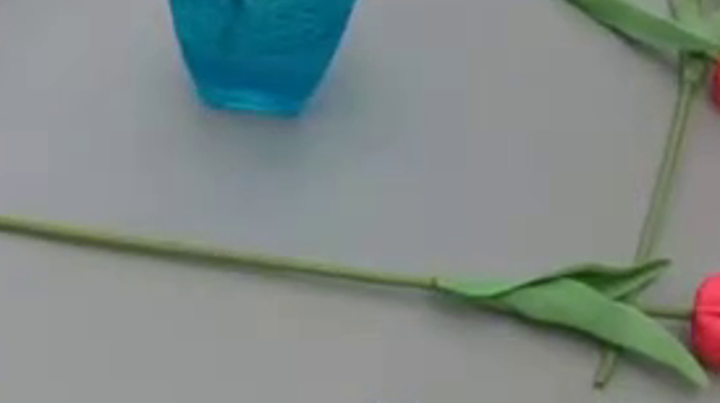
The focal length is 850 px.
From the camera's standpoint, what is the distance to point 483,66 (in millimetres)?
406

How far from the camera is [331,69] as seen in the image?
0.385 m

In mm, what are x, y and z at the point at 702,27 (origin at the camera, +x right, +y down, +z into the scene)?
(177, -89, 439)

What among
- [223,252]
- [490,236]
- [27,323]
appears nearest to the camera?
[27,323]

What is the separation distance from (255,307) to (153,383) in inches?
1.75

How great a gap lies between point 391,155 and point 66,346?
0.149m

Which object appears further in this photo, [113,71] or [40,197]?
[113,71]

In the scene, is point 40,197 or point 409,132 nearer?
point 40,197

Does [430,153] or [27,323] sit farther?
[430,153]

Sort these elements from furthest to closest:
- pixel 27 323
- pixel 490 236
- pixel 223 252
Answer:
pixel 490 236 → pixel 223 252 → pixel 27 323

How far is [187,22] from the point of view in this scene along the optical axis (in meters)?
0.314

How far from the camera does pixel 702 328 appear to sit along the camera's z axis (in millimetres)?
303

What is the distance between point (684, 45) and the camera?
426mm

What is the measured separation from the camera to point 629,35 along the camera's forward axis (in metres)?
0.440

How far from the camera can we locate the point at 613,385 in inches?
11.74

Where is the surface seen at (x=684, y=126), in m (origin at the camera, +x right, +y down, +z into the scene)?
(0.155, -0.036, 0.402)

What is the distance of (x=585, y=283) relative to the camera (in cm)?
31.7

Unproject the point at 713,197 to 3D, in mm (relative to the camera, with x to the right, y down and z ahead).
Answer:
(160, -2, 375)

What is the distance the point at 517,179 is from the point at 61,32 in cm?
19.6

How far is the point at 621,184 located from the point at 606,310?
0.270 feet

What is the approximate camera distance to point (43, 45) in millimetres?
360

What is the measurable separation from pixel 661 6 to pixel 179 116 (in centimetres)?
27.0
